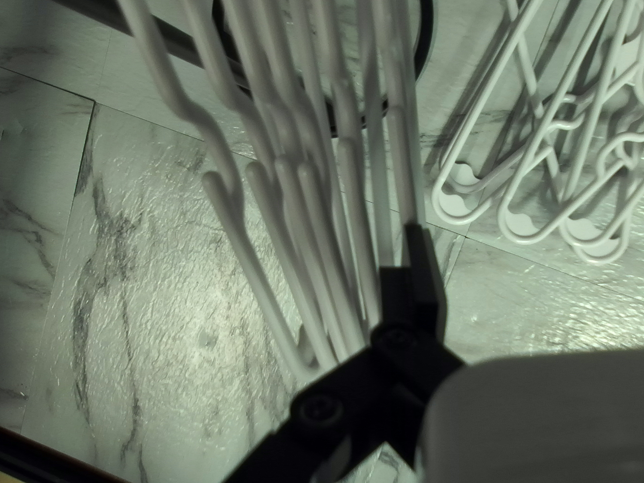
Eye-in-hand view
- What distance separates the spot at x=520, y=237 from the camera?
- Roughly 31.3 cm from the viewpoint.
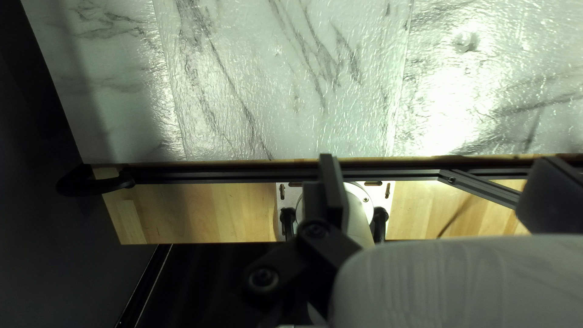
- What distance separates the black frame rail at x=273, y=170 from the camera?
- Roughly 49.8 cm from the viewpoint.
